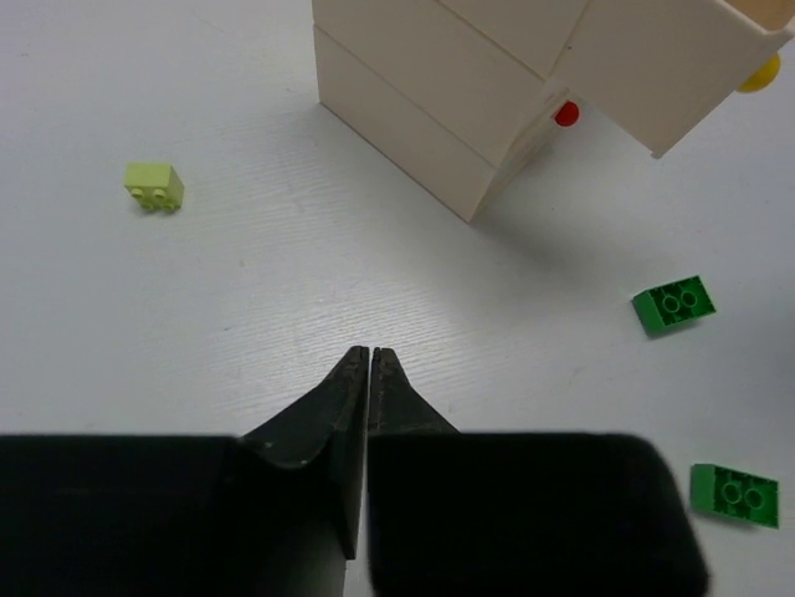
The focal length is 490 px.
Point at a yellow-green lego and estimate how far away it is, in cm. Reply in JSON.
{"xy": [152, 187], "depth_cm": 35.1}
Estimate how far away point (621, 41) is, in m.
0.20
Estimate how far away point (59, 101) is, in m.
0.40
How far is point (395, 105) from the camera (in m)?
0.33
